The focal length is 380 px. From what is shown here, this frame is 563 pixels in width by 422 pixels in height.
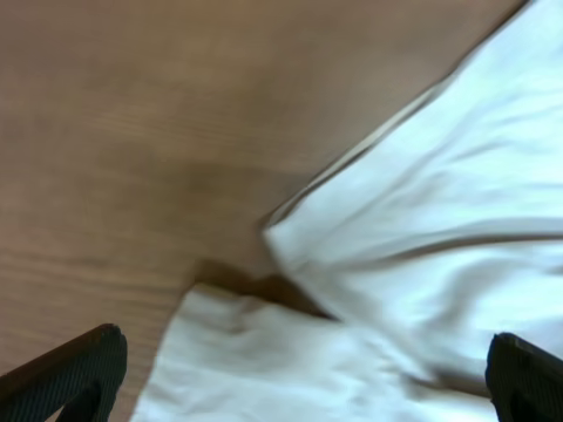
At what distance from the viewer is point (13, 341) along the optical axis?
0.26m

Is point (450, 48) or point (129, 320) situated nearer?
point (450, 48)

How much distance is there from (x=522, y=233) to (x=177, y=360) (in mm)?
231

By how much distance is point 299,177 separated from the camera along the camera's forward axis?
23.5 centimetres

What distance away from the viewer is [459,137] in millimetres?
222

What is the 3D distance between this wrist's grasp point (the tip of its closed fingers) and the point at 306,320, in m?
0.15

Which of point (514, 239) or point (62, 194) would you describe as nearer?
point (514, 239)

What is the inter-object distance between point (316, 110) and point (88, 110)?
0.14 metres

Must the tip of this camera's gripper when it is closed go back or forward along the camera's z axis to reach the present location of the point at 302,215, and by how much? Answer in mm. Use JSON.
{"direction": "forward", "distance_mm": 141}

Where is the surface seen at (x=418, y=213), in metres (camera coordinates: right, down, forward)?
(0.084, 0.002, 0.227)

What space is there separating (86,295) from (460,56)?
0.28 meters

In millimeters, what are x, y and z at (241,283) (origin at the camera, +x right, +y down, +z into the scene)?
(-25, 45, 243)

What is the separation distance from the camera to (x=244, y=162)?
0.24 m

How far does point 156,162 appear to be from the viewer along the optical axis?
24.5 centimetres

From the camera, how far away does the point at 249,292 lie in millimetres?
242

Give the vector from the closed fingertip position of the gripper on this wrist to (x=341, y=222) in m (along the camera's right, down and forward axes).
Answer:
(0.031, -0.027, 0.138)

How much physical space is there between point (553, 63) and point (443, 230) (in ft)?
0.39

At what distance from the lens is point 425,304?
230 mm

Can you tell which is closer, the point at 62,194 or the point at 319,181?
the point at 319,181

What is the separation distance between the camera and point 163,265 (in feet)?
0.81

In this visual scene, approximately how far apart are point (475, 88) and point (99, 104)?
23.2 centimetres

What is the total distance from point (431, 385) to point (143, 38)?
28.2 cm

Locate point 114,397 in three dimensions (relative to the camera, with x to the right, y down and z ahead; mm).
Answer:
(-41, 46, 96)

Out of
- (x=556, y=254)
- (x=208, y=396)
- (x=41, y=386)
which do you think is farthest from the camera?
(x=208, y=396)

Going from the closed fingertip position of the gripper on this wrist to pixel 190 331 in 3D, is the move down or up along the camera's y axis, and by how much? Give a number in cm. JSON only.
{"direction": "down", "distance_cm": 4.3}

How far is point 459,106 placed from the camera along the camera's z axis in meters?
0.22

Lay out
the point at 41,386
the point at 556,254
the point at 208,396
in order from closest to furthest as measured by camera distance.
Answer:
the point at 41,386 < the point at 556,254 < the point at 208,396
